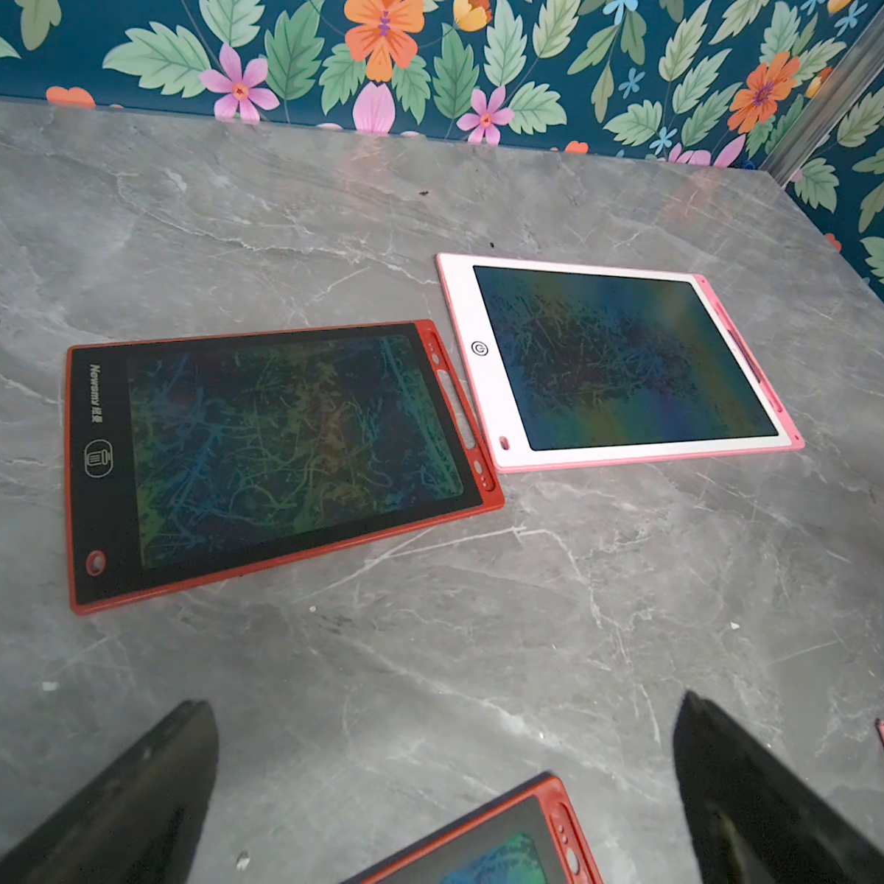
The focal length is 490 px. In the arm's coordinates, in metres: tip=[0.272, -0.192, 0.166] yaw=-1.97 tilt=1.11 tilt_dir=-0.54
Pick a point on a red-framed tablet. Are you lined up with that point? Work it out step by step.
Red-framed tablet: at (255, 452)
Where the gripper would land if lowered straight down: (366, 777)
Error right in the picture ≈ -0.078 m
Error up in the picture ≈ 0.141 m
Picture right, in the arm's axes = (cos(yaw), sin(yaw)) = (cos(-1.97), sin(-1.97)) = (-0.389, -0.921)
Picture up, in the arm's axes = (-sin(yaw), cos(yaw)) = (0.921, -0.389)
Move = error right · picture right + error up · picture up = -0.078 · (-0.389, -0.921) + 0.141 · (0.921, -0.389) = (0.160, 0.017) m
Target = tip + move = (0.272, -0.192) + (0.160, 0.017) = (0.432, -0.175) m
Length of the move = √(0.160² + 0.017²) = 0.161 m
Lined up (within 0.02 m)? 0.161 ≥ 0.02, so no
